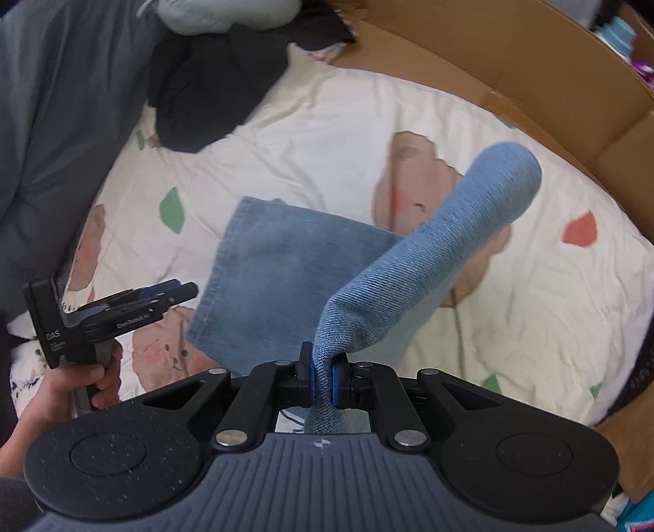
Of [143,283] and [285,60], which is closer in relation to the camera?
[285,60]

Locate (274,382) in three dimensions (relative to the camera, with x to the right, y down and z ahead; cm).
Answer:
(-1.5, 3.1, 8.4)

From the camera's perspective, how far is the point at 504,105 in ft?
1.277

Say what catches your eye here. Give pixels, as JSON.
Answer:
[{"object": "grey garment", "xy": [61, 122]}]

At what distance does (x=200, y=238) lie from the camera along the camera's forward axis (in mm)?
423

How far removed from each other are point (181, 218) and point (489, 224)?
45.5cm

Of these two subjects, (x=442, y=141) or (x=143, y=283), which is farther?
(x=143, y=283)

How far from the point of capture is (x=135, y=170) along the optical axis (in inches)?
19.59

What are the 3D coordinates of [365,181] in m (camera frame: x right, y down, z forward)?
(0.054, -0.127, 0.396)

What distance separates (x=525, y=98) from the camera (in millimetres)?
360

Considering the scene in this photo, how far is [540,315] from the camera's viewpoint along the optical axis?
12.80 inches

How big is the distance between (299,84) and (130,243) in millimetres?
414

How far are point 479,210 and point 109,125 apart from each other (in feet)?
2.158

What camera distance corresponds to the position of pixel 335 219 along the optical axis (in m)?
0.350

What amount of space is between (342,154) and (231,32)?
0.288m

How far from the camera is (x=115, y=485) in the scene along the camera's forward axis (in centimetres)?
3.5

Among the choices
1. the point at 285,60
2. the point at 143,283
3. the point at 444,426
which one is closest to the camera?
the point at 444,426

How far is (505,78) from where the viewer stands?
0.362m
